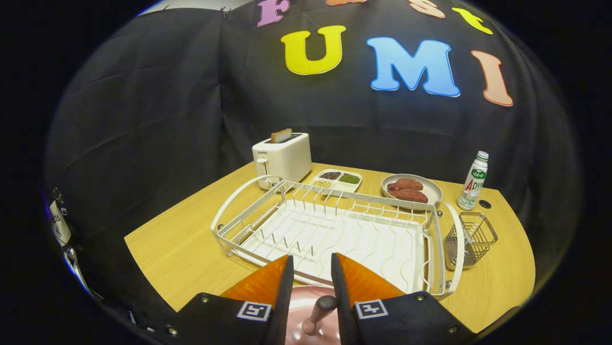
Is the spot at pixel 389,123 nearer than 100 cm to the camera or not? Yes.
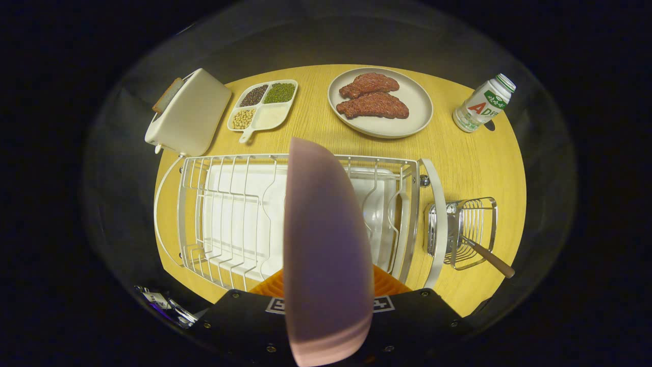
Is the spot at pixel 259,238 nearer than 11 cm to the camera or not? No.
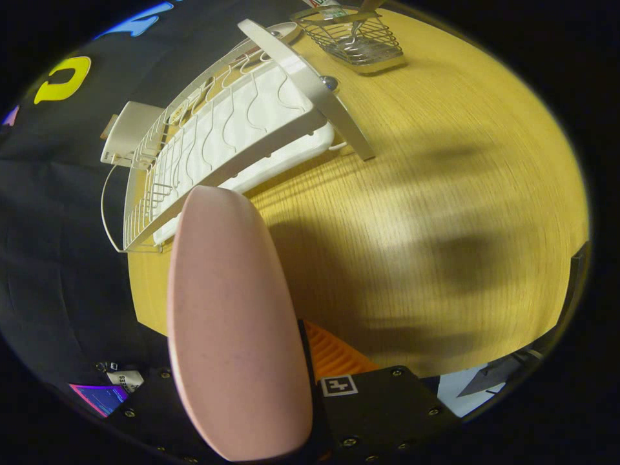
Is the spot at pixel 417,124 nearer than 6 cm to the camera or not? No.
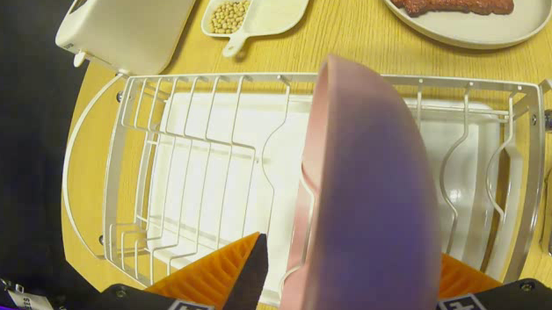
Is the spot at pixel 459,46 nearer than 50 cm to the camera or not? Yes.
